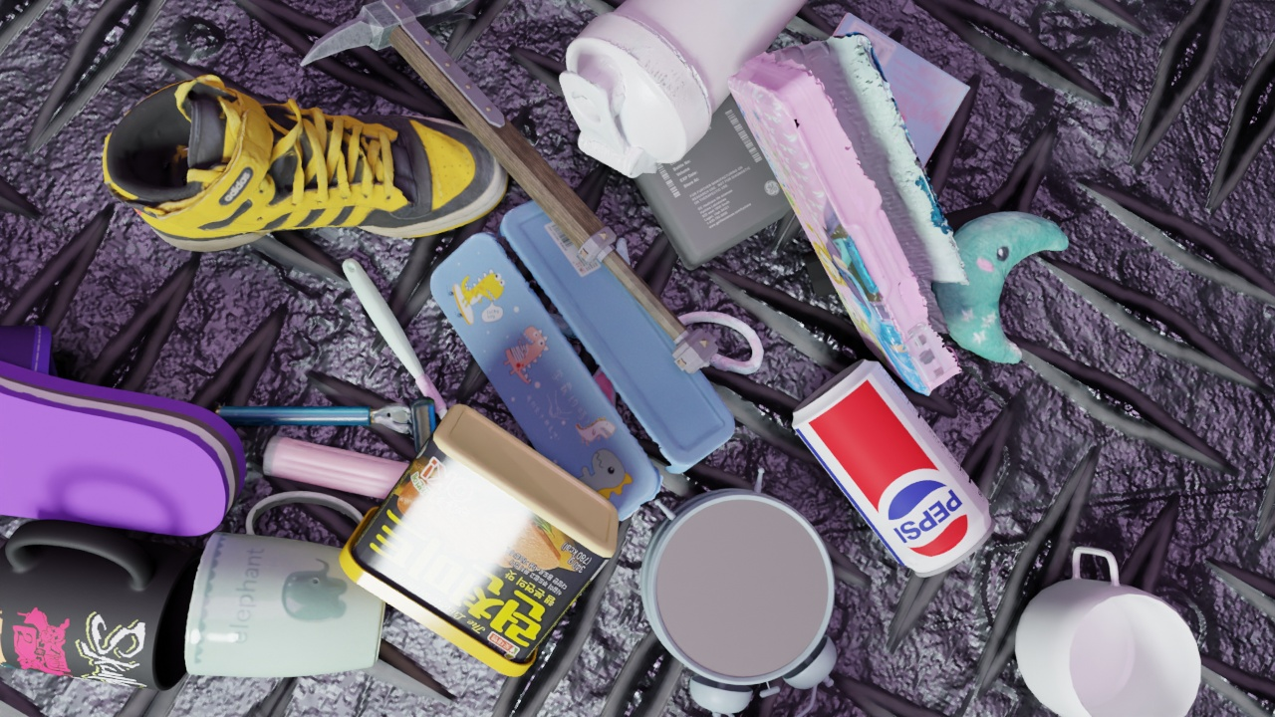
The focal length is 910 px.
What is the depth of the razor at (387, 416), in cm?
59.5
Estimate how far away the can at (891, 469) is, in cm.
59.6
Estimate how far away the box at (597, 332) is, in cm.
59.2
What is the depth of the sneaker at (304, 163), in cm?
56.4
